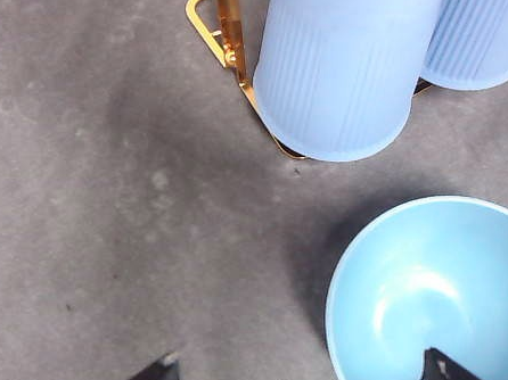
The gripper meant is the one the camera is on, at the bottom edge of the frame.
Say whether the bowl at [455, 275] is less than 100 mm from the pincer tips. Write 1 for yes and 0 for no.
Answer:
0
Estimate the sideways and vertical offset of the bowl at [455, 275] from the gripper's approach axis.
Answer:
right: 83 mm and down: 45 mm
